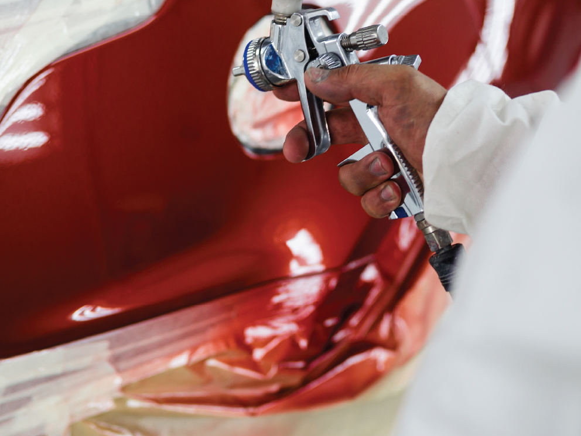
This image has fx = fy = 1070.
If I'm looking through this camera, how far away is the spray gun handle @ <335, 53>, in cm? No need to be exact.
57 cm.
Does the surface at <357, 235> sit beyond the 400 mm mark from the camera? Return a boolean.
True
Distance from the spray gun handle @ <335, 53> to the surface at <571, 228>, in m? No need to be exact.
0.27 m.
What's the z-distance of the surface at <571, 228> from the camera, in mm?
316 mm.
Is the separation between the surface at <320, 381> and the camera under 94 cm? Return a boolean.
True
